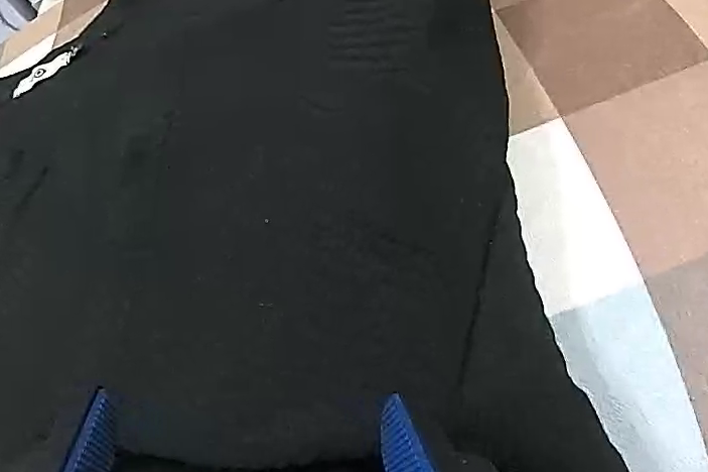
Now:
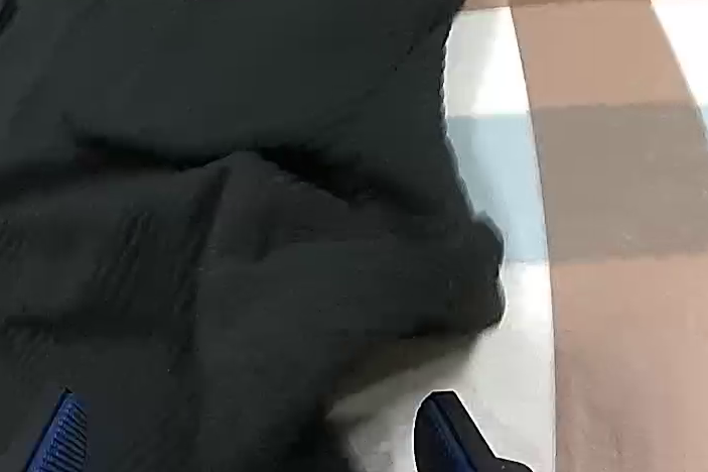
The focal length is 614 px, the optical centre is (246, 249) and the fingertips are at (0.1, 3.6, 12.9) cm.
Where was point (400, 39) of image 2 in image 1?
[463, 212]
